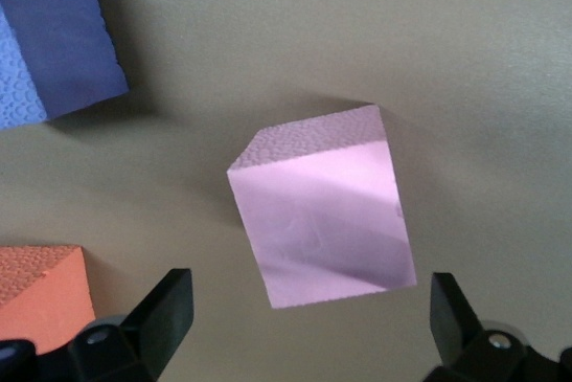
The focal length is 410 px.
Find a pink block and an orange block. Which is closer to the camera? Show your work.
Pink block: pixel (312, 181), depth ~ 15.0 cm
Orange block: pixel (45, 296), depth ~ 20.6 cm
Compare the depths: 15.0 < 20.6
Closer to the camera: pink block
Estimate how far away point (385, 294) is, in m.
0.230
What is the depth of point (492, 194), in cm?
21.1
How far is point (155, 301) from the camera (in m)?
0.124
